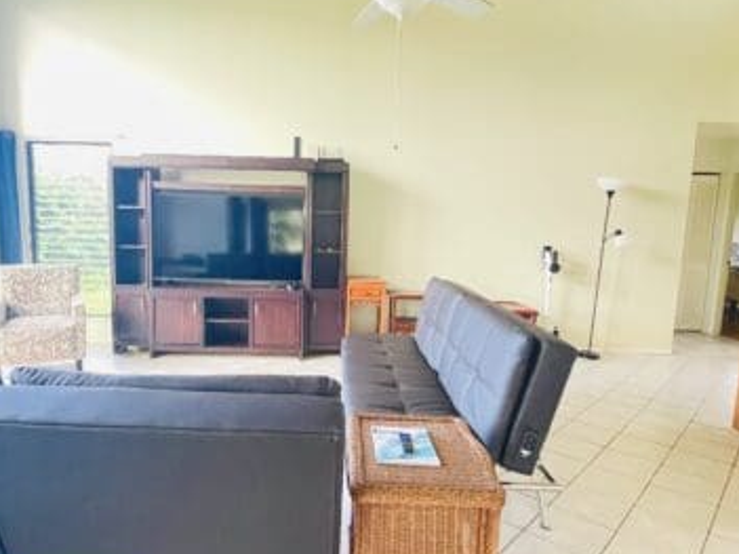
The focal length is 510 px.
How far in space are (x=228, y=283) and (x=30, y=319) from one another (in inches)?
64.0

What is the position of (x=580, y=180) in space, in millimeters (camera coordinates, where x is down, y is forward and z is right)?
(-949, 5190, 2026)

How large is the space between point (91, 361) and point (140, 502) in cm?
364

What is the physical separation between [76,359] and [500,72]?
456cm

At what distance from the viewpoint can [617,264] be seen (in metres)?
5.34

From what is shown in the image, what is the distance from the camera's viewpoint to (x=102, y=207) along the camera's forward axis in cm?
484

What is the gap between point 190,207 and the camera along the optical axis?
4.51m

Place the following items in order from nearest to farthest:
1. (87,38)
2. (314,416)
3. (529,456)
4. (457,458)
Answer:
1. (314,416)
2. (457,458)
3. (529,456)
4. (87,38)

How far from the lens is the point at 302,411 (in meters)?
1.29

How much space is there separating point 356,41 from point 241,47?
1.10m

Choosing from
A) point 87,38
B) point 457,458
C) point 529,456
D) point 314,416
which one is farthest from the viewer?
point 87,38

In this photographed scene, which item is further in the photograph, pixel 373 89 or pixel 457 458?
pixel 373 89

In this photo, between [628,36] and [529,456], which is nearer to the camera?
[529,456]

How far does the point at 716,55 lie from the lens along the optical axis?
510 centimetres

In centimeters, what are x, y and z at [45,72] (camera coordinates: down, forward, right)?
(-193, 454, -309)

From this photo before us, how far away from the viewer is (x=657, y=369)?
16.1ft

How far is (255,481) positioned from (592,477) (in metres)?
2.25

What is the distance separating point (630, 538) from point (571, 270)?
3325 mm

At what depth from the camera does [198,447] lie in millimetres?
1205

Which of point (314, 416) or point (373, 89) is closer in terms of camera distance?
point (314, 416)

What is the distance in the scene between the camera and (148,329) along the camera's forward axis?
451 centimetres

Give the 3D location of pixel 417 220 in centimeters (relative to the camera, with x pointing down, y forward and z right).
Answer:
(-56, 510, 44)

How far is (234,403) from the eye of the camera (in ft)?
4.25
